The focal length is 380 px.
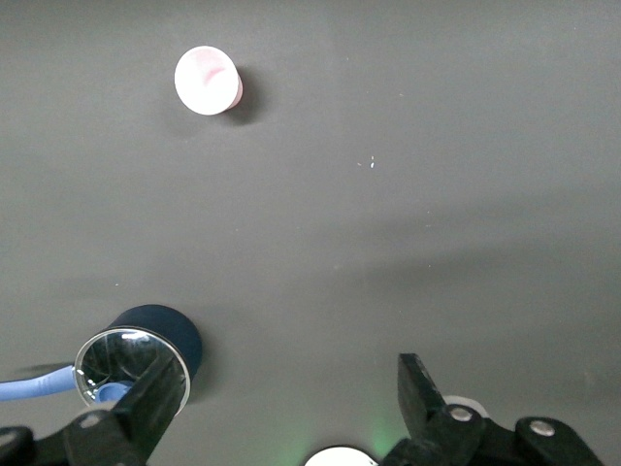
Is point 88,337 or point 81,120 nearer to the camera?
point 81,120

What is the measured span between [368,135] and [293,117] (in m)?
0.109

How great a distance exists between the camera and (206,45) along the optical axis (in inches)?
20.00

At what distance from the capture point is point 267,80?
52.0 cm

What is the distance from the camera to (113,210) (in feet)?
1.865

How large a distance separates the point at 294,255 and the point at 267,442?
0.365 metres

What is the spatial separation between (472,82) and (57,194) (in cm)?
62.6

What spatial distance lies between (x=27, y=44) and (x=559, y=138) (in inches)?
29.59

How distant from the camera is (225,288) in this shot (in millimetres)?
603

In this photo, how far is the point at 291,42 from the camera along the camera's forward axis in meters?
0.506

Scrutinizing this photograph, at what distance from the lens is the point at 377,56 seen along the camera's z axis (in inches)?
20.05

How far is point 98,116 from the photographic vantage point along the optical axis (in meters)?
0.532

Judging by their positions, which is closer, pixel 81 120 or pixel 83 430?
pixel 83 430

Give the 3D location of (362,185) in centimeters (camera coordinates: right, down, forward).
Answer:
(7.2, -7.6, 55.8)

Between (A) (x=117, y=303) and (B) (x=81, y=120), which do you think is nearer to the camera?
(B) (x=81, y=120)

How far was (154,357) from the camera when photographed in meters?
0.547

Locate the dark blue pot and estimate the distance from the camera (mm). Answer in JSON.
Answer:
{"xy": [145, 355], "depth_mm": 548}

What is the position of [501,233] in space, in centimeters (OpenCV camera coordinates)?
(28.8, -0.6, 57.5)
